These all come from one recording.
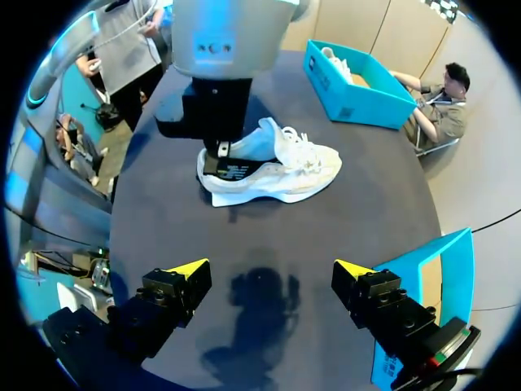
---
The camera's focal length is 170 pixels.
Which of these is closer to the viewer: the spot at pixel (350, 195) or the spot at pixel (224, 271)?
spot at pixel (224, 271)
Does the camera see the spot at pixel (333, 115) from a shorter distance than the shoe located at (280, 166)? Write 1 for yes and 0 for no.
0
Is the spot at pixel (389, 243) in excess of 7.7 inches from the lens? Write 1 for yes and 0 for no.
1
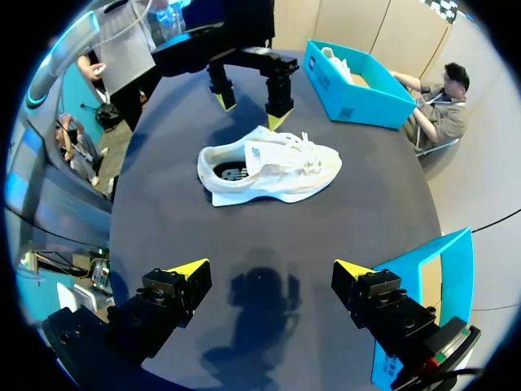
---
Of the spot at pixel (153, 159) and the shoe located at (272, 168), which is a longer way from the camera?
spot at pixel (153, 159)
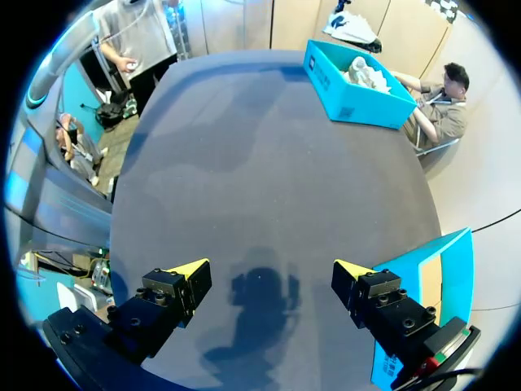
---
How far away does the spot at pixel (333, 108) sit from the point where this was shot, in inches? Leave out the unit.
16.4
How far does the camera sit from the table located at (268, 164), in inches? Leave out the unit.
15.1
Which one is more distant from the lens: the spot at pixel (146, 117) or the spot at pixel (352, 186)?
spot at pixel (146, 117)
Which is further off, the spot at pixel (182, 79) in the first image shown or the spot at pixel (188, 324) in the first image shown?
spot at pixel (182, 79) in the first image shown
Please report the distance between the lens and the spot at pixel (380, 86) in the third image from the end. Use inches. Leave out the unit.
18.9
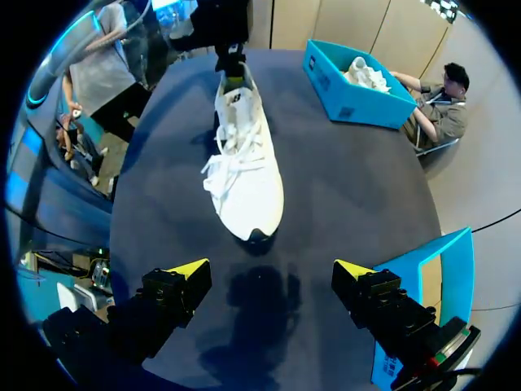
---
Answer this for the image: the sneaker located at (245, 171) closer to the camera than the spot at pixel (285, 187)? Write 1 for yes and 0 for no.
1
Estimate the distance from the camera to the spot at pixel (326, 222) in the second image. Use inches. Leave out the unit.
13.5
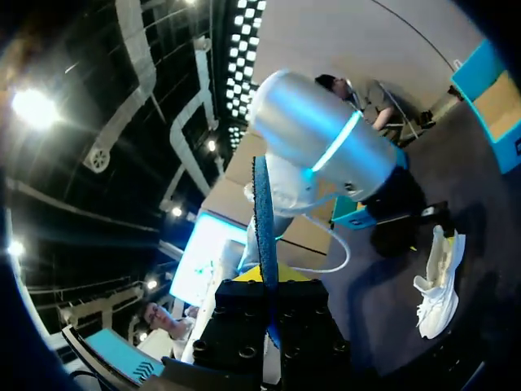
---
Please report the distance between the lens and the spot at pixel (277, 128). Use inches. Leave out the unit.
7.2
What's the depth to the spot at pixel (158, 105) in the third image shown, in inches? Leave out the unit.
17.9
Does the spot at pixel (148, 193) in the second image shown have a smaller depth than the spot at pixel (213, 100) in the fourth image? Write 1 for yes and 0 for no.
1
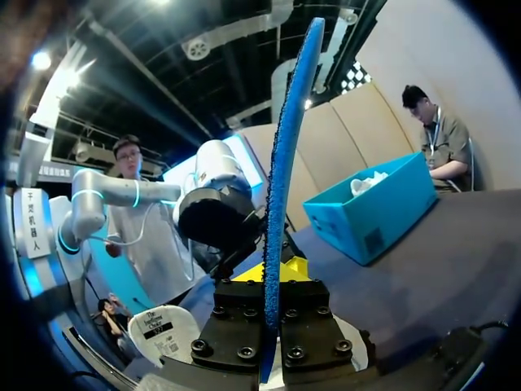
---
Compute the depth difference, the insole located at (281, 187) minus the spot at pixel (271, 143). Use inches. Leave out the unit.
-80.0
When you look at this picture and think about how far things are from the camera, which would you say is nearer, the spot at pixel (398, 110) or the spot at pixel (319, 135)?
spot at pixel (398, 110)
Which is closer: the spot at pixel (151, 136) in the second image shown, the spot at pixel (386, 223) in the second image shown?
spot at pixel (386, 223) in the second image shown
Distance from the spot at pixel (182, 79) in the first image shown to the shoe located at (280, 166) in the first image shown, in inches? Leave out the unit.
25.7
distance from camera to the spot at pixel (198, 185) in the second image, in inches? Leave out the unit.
14.1
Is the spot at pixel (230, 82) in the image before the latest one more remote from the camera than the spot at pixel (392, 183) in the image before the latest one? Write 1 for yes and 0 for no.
1
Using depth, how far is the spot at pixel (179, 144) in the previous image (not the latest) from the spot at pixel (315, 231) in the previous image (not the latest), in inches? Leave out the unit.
193.1
